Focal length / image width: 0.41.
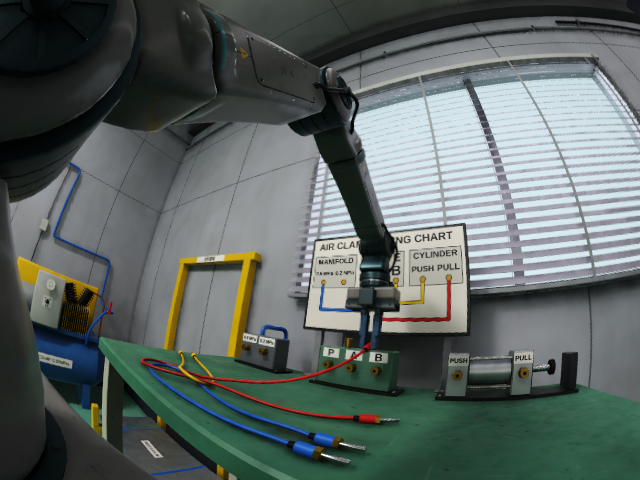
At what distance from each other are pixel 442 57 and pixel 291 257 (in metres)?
1.49

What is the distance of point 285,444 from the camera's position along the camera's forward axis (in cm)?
21.3

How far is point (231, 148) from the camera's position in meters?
2.03

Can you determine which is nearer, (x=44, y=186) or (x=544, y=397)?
(x=44, y=186)

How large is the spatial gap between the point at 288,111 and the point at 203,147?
2599 mm

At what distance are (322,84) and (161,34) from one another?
237 millimetres

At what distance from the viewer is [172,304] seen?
5.109ft

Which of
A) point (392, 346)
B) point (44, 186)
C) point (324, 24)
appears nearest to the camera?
point (44, 186)

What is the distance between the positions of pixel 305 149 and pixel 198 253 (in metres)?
1.01

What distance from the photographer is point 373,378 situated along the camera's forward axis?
556mm

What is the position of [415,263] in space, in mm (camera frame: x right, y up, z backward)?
(275, -68, -719)

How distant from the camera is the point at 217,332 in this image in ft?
4.30

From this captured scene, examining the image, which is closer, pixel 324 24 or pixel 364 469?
pixel 364 469

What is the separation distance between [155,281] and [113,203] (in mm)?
890

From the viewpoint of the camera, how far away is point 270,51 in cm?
20.4

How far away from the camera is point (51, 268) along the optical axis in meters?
1.36

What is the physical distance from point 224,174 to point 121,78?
1995mm

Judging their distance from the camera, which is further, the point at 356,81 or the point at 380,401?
the point at 356,81

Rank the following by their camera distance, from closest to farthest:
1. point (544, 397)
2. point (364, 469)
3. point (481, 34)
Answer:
1. point (364, 469)
2. point (544, 397)
3. point (481, 34)

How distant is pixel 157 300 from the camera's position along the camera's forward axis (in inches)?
71.73

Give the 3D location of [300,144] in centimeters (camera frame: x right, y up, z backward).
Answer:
(-11.9, 58.5, -153.0)

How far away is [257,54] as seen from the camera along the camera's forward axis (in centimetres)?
18.4

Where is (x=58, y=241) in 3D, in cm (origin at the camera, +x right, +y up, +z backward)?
(-223.4, -1.3, -144.1)
